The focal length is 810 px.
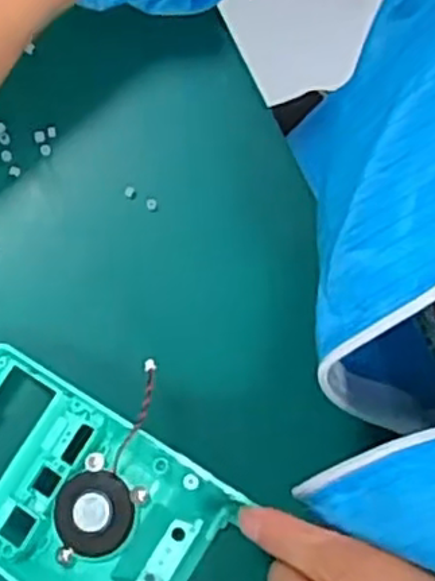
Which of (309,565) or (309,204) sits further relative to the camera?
(309,204)

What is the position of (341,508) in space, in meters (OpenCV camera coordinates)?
(0.044, 0.079, 0.299)

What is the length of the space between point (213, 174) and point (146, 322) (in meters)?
0.081

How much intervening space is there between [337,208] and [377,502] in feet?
0.346

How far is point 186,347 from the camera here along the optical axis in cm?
37.1

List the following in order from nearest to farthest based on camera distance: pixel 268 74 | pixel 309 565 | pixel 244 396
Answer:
1. pixel 309 565
2. pixel 244 396
3. pixel 268 74

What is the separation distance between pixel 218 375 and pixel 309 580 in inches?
4.12

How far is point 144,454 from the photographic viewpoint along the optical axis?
346 mm

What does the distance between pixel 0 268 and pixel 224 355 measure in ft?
0.367

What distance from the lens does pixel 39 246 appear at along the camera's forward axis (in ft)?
1.223

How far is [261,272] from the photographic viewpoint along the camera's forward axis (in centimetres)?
38.3

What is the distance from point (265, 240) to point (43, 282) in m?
0.107

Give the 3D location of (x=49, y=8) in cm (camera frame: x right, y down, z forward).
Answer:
(-7.1, -11.8, 33.1)

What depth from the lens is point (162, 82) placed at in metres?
0.400

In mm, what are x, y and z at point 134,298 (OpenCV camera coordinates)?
(-39, 4, 375)

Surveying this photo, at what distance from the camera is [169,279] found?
1.244ft

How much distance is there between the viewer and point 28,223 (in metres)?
0.374

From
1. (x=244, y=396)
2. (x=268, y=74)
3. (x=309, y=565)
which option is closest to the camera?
(x=309, y=565)

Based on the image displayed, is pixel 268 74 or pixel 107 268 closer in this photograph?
pixel 107 268

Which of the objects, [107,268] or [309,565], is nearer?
[309,565]

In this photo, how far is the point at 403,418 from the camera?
12.72 inches

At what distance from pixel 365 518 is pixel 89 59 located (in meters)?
0.249

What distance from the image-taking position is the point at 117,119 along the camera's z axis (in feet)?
1.289
